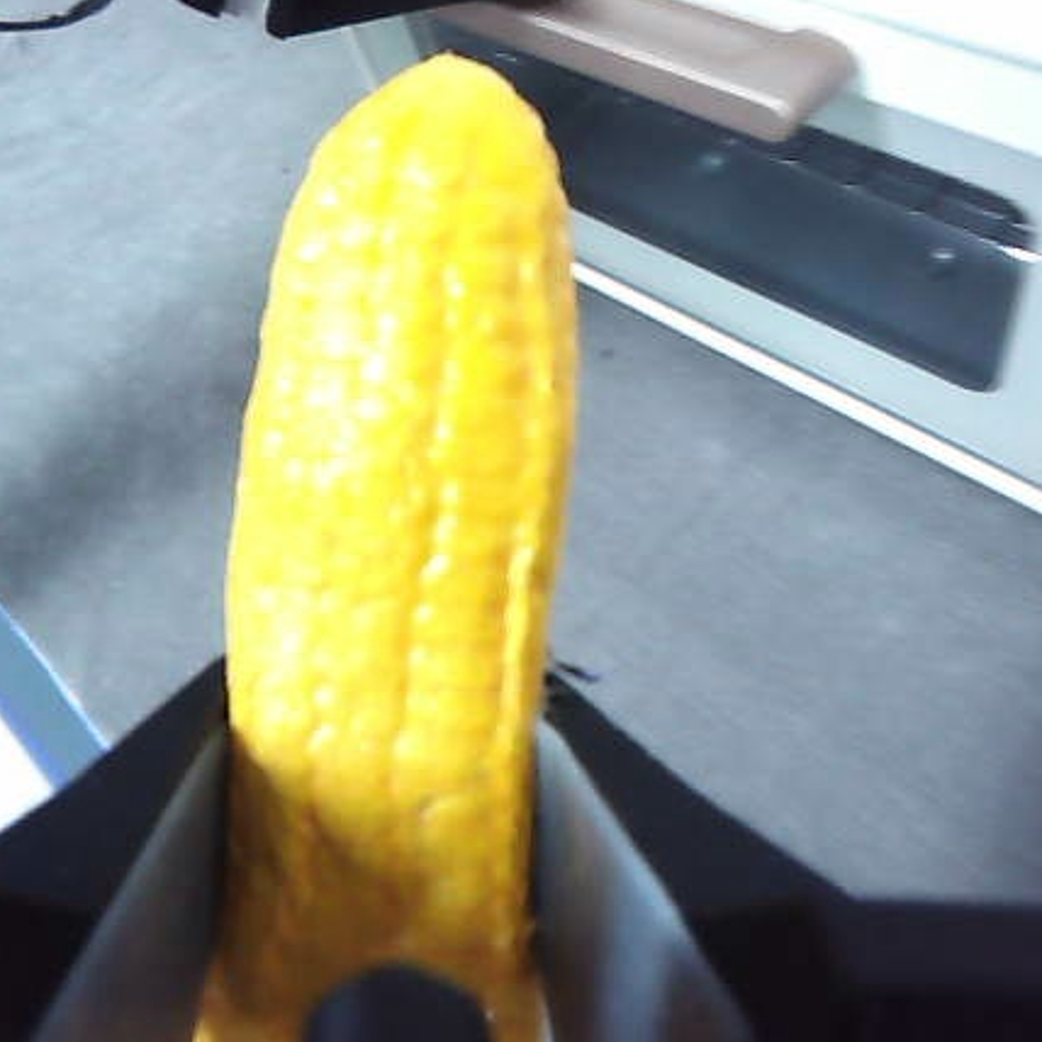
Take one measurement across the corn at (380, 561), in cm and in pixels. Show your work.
Real span ≈ 3.2 cm
Edges: (228, 553), (557, 571)
Apparent span = √((557 - 228)² + (571 - 553)²) = 329 px
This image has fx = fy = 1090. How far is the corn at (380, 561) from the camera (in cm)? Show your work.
Depth = focal length × real span / apparent span = 1090 × 3.2 / 329 = 10.6 cm
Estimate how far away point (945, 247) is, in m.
0.28
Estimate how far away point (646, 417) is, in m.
0.44
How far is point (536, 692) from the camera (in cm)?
10.5
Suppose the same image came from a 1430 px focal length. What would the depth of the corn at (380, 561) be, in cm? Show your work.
Depth = focal length × real span / apparent span = 1430 × 3.2 / 329 = 13.9 cm
